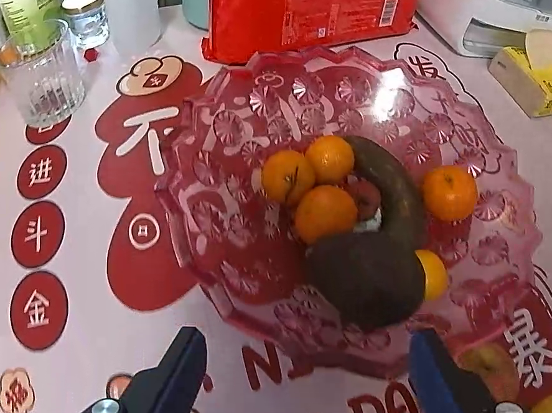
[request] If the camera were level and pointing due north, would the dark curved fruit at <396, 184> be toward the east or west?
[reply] east
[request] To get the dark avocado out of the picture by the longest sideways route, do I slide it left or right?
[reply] left
